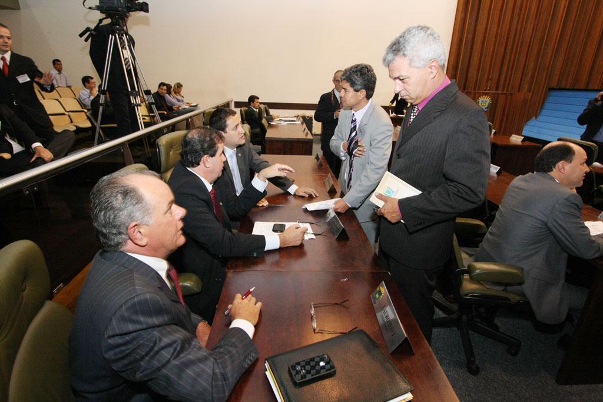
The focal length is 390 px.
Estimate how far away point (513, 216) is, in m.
1.81
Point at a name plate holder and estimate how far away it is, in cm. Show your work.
Pixel: (388, 318)
Endpoints: (377, 286), (413, 354)
Size in the image = √((413 - 377)² + (354 - 286)²) = 77 px
Actual size ≈ 21.6 cm
Depth = focal length × actual size / size in the image = 390 × 21.6 / 77 = 109.4 cm
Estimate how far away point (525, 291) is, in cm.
178.2
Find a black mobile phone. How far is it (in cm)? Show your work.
Pixel: (311, 370)
Endpoints: (291, 376), (334, 363)
Size in the image = √((334 - 291)² + (376 - 363)²) = 45 px
Actual size ≈ 10.8 cm
Depth = focal length × actual size / size in the image = 390 × 10.8 / 45 = 93.6 cm
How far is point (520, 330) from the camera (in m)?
2.21
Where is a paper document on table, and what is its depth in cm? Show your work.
Pixel: (269, 225)
Endpoints: (253, 226), (311, 230)
Size in the image = √((311 - 253)² + (230 - 226)²) = 58 px
Actual size ≈ 26.1 cm
Depth = focal length × actual size / size in the image = 390 × 26.1 / 58 = 175.5 cm
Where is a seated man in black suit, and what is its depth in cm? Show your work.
Pixel: (218, 216)
Endpoints: (211, 129), (211, 319)
Size in the image = 319 - 129 = 190 px
Actual size ≈ 84.4 cm
Depth = focal length × actual size / size in the image = 390 × 84.4 / 190 = 173.2 cm
